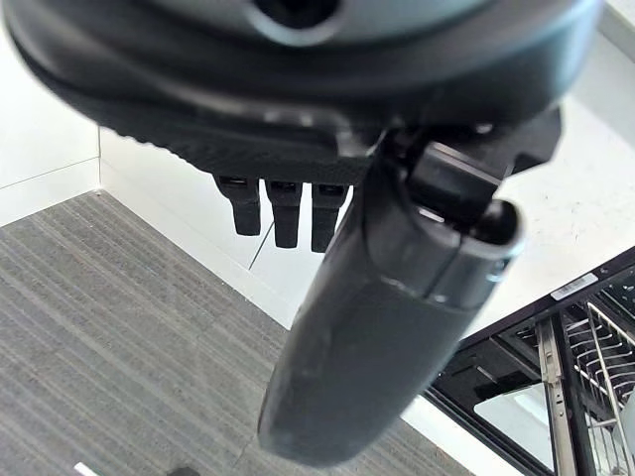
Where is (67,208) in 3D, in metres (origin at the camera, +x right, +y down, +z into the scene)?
(-0.624, -0.097, 0.715)

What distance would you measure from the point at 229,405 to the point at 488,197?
0.719 metres

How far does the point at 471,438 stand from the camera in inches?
29.30

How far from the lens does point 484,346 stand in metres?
0.578

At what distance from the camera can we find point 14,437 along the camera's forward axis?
459mm

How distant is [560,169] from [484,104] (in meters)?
0.425

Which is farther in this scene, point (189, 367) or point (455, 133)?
point (189, 367)

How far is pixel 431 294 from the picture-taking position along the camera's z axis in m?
0.049

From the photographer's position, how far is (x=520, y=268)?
466mm

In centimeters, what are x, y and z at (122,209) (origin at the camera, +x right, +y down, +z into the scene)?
(-54.1, -10.4, 78.4)

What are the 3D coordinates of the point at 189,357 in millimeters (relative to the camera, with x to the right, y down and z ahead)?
(-308, 233, 654)

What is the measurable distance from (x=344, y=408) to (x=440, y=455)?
929 mm

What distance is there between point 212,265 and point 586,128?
0.772m

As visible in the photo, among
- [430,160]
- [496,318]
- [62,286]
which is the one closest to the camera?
[430,160]

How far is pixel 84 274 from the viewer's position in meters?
0.650

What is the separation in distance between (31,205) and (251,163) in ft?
2.847

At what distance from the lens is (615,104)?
306 millimetres

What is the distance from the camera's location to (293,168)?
8.7 centimetres

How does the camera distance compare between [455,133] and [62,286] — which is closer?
[455,133]

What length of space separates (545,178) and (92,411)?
31.42 inches

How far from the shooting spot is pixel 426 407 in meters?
0.751

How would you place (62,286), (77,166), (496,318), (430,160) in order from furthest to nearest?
(77,166) → (62,286) → (496,318) → (430,160)

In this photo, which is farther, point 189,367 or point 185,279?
point 185,279
